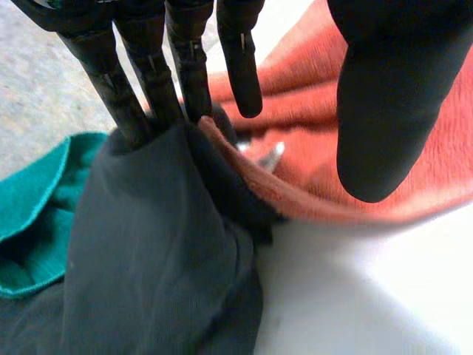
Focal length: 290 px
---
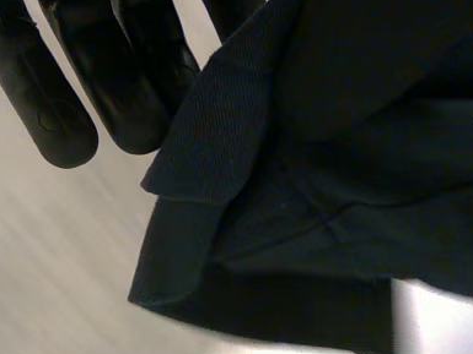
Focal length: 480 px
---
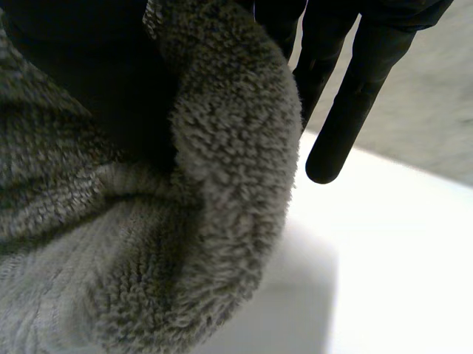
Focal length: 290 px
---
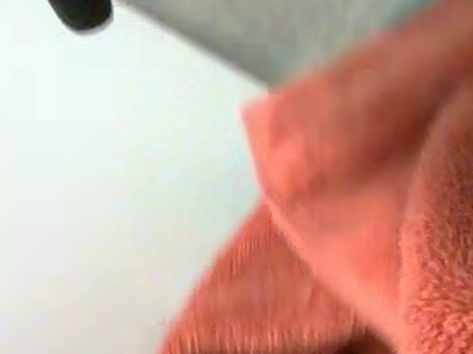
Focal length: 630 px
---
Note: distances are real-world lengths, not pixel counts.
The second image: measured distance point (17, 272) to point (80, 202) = 9.6 cm
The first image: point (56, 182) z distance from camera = 32.6 cm
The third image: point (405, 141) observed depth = 55.9 cm
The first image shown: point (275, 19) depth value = 54.2 cm
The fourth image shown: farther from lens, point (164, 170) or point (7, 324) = Point (164, 170)
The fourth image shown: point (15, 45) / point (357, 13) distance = 27.6 cm
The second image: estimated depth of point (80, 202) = 51.8 cm
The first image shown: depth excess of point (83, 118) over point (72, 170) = 24.6 cm
